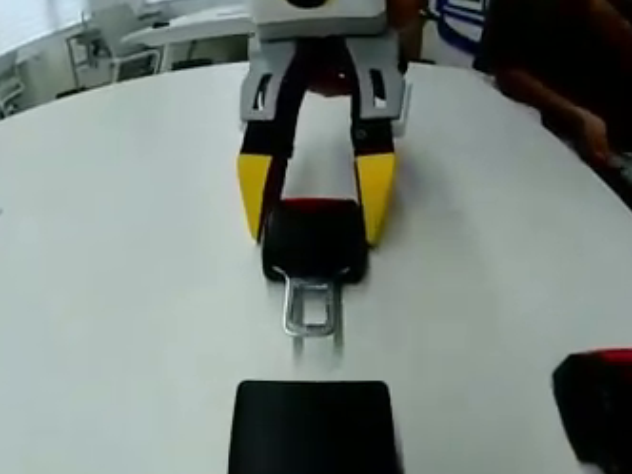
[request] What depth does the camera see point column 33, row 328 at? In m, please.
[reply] Approximately 0.17m
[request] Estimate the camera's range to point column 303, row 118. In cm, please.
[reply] Approximately 38cm
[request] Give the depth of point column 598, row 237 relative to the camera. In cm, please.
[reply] Approximately 24cm
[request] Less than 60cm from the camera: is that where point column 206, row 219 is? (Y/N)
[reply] Y
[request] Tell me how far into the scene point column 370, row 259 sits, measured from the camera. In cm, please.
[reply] Approximately 21cm
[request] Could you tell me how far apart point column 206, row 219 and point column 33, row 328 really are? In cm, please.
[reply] Approximately 12cm
